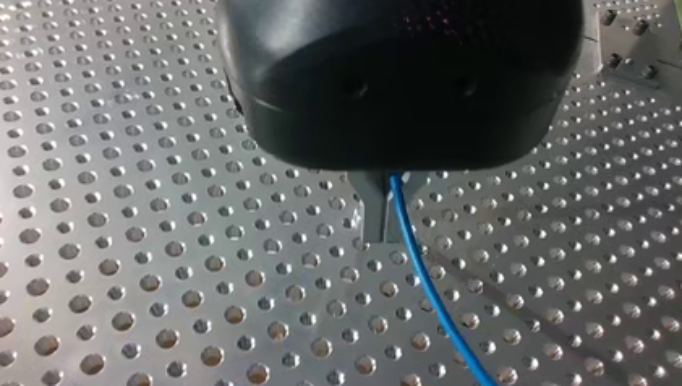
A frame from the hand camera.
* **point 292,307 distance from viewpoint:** 22 centimeters
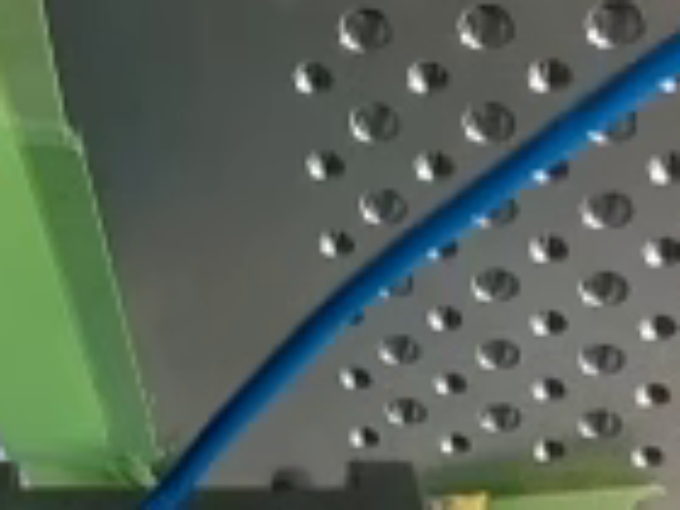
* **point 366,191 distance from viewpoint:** 28 centimeters
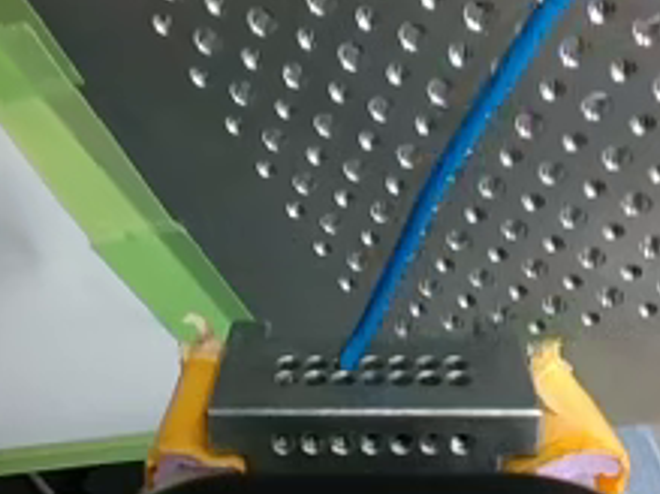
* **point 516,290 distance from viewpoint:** 33 centimeters
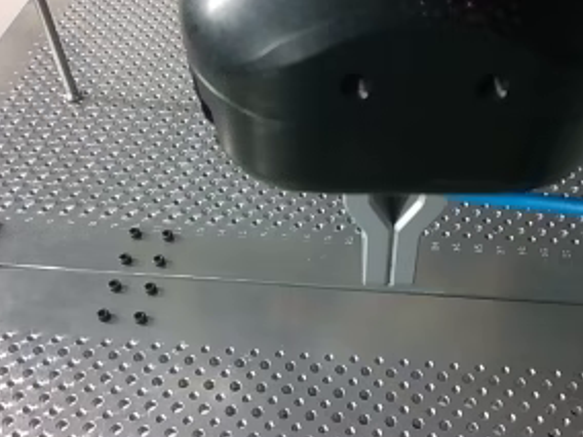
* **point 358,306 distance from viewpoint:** 53 centimeters
